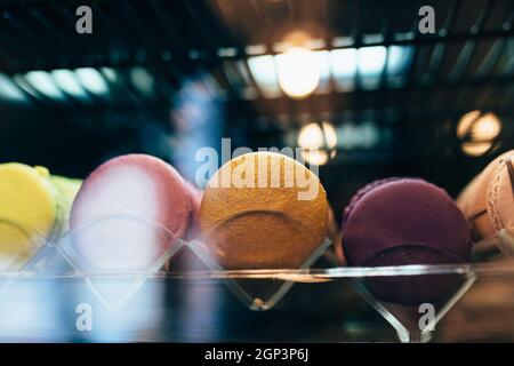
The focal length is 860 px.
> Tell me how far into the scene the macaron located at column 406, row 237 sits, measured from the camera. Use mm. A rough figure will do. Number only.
292
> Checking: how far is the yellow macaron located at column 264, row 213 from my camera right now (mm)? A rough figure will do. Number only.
289
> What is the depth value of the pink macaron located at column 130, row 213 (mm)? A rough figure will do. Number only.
303
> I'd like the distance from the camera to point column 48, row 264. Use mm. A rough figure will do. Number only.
316
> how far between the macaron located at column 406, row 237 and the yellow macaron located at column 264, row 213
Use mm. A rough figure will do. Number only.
49
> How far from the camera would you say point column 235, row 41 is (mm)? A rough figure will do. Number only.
360
